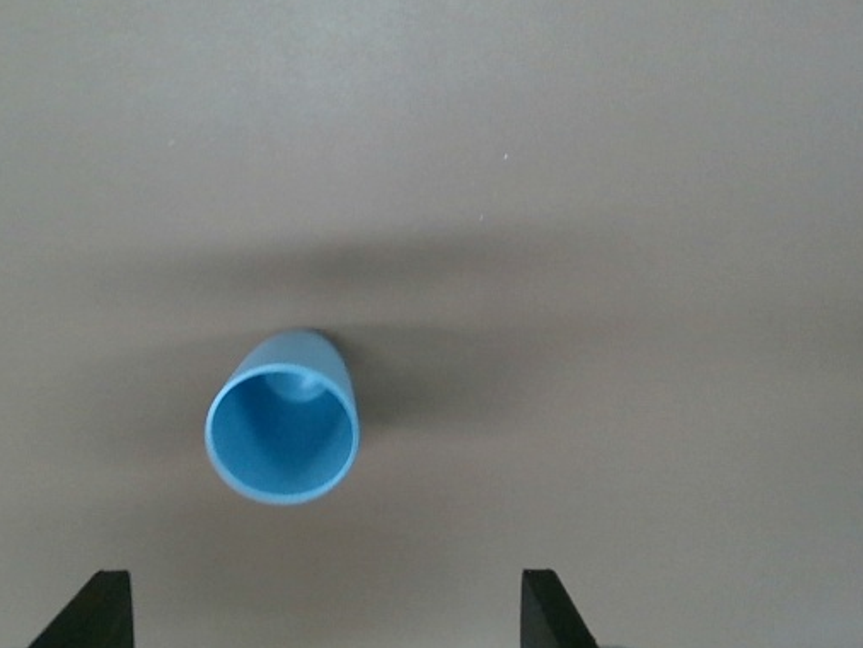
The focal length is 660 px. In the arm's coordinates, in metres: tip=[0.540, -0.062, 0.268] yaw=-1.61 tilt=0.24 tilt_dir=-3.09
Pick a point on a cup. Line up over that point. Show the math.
Cup: at (285, 430)
Spot straight below the gripper: (343, 295)
Offset right in the image ~ -0.039 m
Offset up in the image ~ -0.082 m
Image right, in the arm's axes = (cos(yaw), sin(yaw)) = (cos(-1.61), sin(-1.61)) = (-0.039, -0.999)
Image up, in the arm's axes = (-sin(yaw), cos(yaw)) = (0.999, -0.039)
Move = offset right * image right + offset up * image up = -0.039 * (-0.039, -0.999) + (-0.082) * (0.999, -0.039) = (-0.080, 0.042) m
Goal = tip + move = (0.540, -0.062) + (-0.080, 0.042) = (0.460, -0.020) m
Length of the move = sqrt((-0.080)**2 + 0.042**2) = 0.090 m
Lined up before moving (within 0.02 m)? 0.090 >= 0.02, so no
